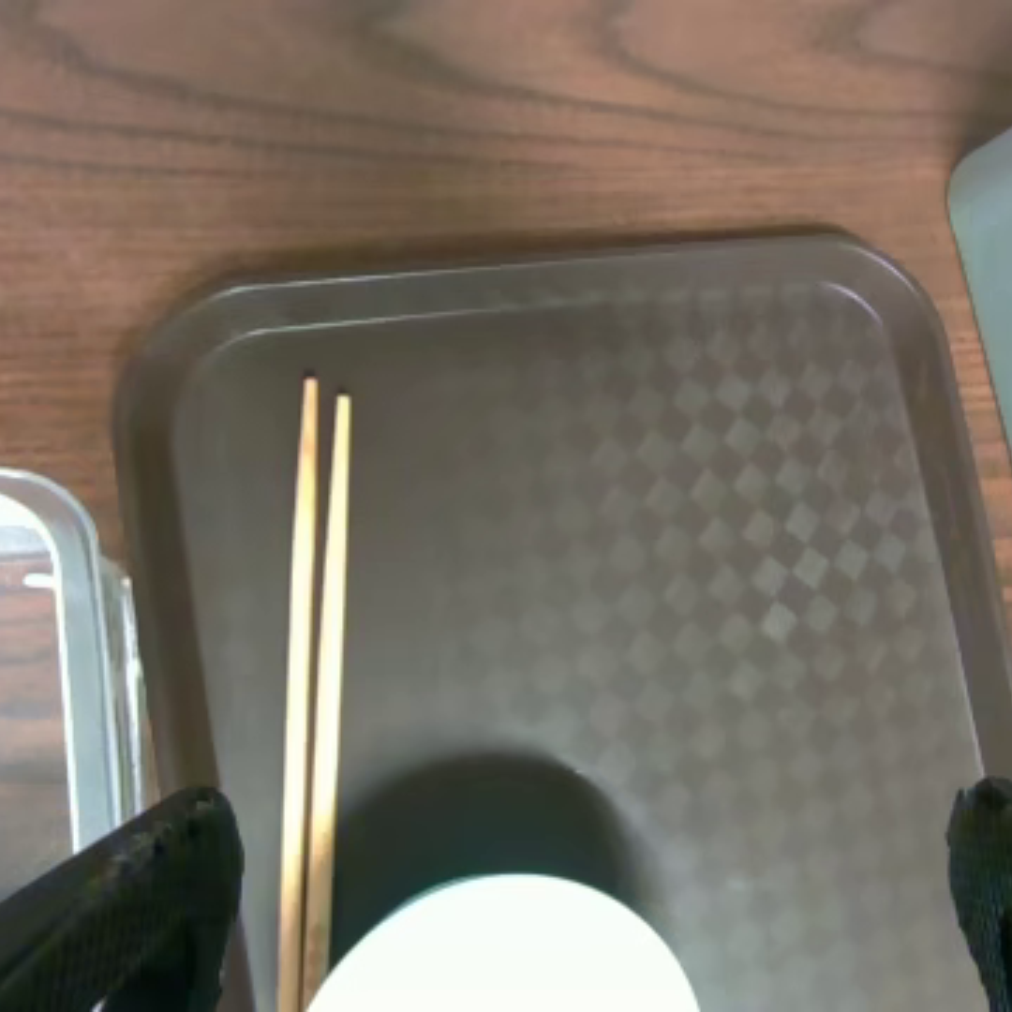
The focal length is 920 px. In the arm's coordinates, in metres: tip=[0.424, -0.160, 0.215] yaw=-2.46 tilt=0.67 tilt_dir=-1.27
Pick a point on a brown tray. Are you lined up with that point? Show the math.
Brown tray: at (681, 692)
Going straight down, the gripper lands at: (403, 708)
Error right in the picture ≈ 0.098 m
Error up in the picture ≈ 0.004 m
Picture right, in the arm's axes = (cos(yaw), sin(yaw)) = (cos(-2.46), sin(-2.46)) = (-0.777, -0.630)
Picture up, in the arm's axes = (-sin(yaw), cos(yaw)) = (0.630, -0.777)
Move = error right × picture right + error up × picture up = 0.098 × (-0.777, -0.630) + 0.004 × (0.630, -0.777) = (-0.074, -0.065) m
New position = tip + move = (0.424, -0.160) + (-0.074, -0.065) = (0.350, -0.225) m
Distance to move = √((-0.074)² + (-0.065)²) = 0.098 m
Lined up (within 0.02 m)? 0.098 ≥ 0.02, so no
